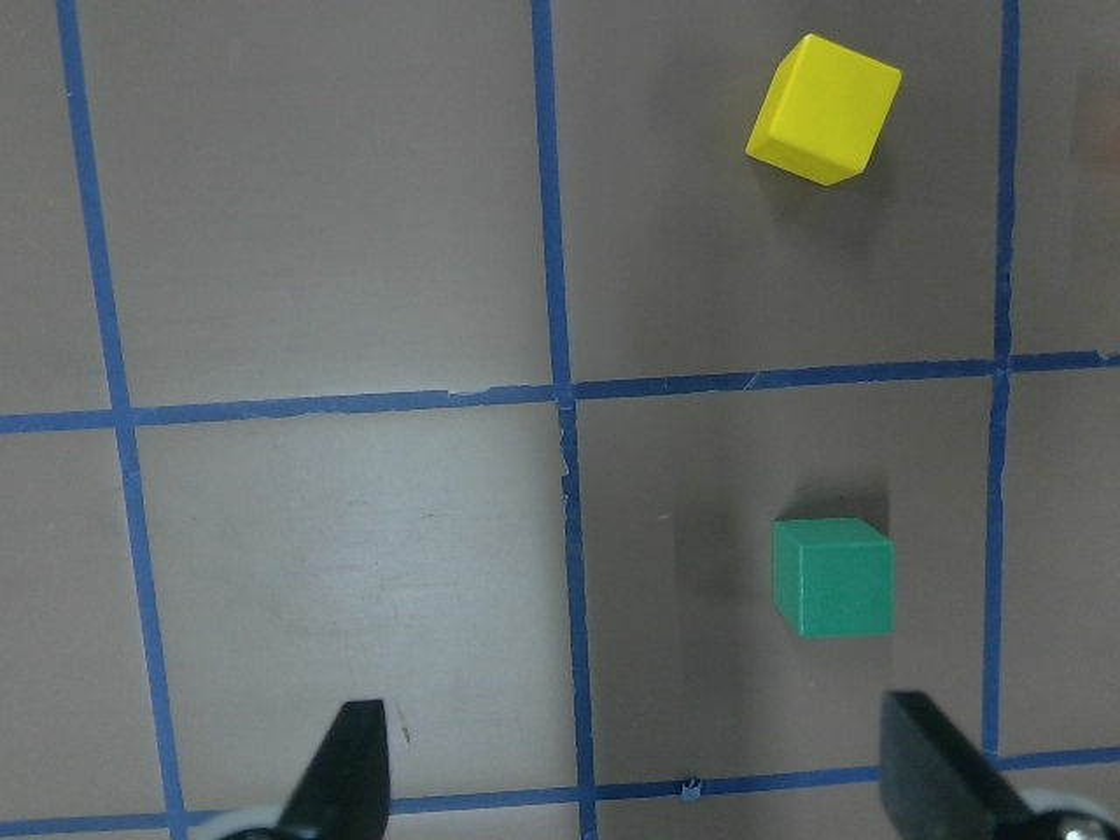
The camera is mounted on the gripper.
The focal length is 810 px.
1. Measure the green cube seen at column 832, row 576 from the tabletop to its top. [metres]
0.052m
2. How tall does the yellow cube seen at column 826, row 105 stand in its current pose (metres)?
0.048m
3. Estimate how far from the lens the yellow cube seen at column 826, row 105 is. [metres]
0.379m
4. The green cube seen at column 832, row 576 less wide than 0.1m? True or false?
True
